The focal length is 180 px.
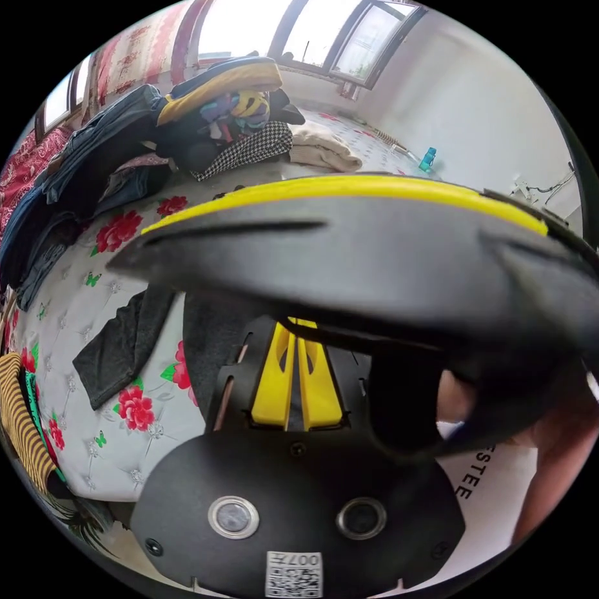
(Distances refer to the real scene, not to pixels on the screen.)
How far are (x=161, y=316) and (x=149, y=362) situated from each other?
96mm

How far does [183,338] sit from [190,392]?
10.3 cm

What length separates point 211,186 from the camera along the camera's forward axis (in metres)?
0.477

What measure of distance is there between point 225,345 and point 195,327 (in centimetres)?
6.8

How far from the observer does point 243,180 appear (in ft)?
1.702

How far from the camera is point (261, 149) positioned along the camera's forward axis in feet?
1.494

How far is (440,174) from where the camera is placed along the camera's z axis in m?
1.256

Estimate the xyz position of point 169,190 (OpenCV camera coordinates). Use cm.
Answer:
(-41.5, -35.3, 43.4)

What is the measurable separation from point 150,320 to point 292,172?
668 millimetres

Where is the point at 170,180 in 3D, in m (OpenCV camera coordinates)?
(-0.441, -0.412, 0.450)

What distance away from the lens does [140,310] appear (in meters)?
0.281

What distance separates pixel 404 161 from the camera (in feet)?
4.011

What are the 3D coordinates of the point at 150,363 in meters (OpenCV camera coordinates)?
(-0.291, 0.120, 0.268)

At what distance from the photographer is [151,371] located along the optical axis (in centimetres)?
26.4

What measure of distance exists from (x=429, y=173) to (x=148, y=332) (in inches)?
93.59

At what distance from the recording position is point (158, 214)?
1.294 ft

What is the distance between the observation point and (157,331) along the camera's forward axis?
28.7 cm

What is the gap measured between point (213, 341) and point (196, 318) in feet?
0.180
